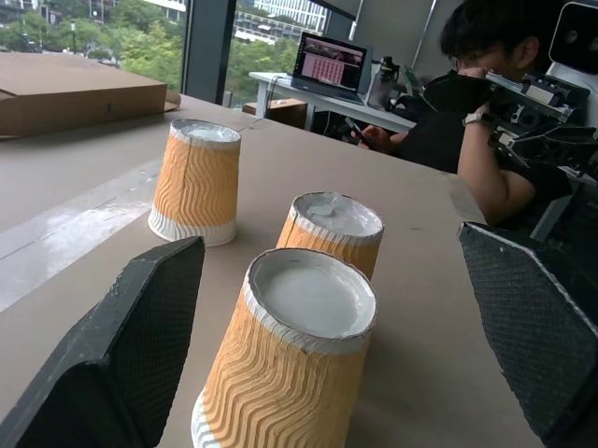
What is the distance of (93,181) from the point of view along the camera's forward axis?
0.340 meters

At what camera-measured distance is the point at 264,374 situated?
129 millimetres

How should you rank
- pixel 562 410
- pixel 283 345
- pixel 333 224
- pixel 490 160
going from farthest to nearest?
1. pixel 490 160
2. pixel 333 224
3. pixel 283 345
4. pixel 562 410

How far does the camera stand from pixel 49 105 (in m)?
0.397

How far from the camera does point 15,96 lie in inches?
14.25

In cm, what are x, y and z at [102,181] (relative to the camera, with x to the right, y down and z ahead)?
(-18.6, -4.1, 34.4)

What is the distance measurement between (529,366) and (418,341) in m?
0.187

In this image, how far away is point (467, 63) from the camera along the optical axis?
83.3 cm

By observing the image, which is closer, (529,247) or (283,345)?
(529,247)

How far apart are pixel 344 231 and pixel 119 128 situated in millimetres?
400

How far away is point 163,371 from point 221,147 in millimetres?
214

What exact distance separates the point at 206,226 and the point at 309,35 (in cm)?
140.2

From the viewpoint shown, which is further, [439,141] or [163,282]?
[439,141]

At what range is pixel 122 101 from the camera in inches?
19.26

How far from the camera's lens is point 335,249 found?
19.2 centimetres

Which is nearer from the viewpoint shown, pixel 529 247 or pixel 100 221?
pixel 529 247

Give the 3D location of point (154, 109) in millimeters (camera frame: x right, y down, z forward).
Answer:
(-220, -176, 558)

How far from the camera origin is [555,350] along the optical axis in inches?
2.54

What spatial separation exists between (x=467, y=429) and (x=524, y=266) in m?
0.162

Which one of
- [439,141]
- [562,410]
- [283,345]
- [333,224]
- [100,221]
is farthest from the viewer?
[439,141]

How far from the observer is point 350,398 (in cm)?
14.2

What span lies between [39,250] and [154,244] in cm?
7.3

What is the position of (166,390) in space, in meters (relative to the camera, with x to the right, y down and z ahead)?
(-0.027, 0.033, 0.073)
